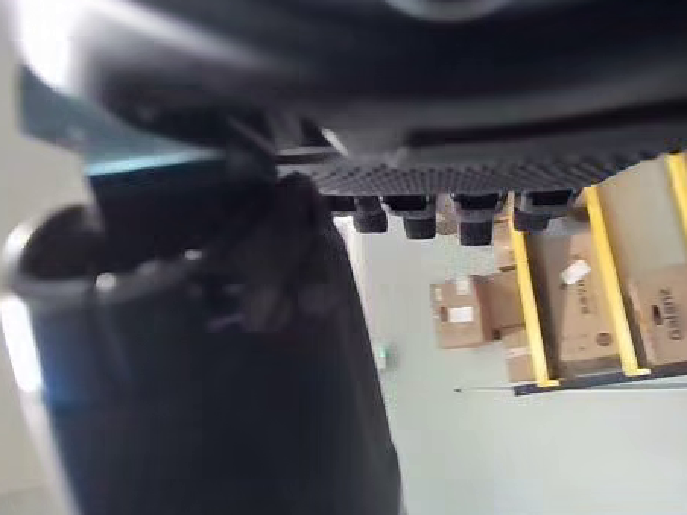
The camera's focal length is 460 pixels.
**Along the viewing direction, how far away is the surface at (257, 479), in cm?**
Around 5.4 centimeters

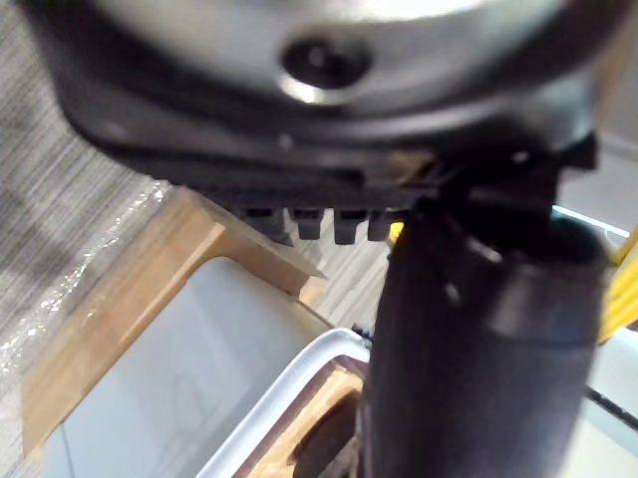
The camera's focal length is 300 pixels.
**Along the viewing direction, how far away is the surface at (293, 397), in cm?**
Around 34.9 centimeters

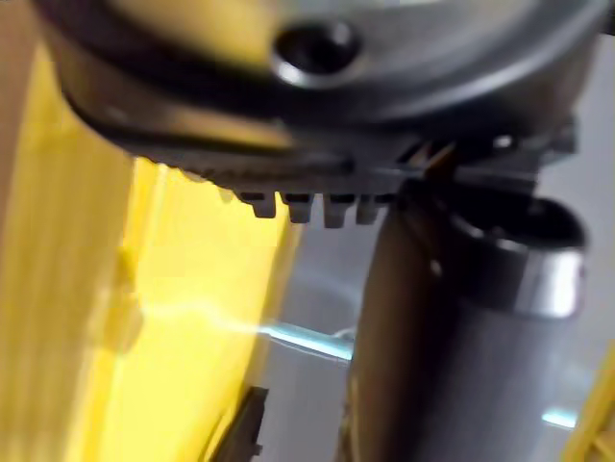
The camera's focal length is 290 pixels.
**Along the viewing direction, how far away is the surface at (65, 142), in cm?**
Around 9.6 centimeters

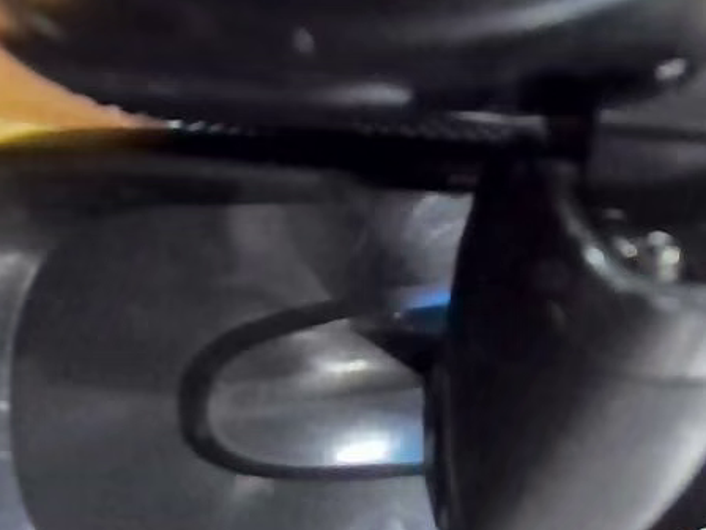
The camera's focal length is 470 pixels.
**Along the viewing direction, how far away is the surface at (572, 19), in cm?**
Around 4.2 centimeters

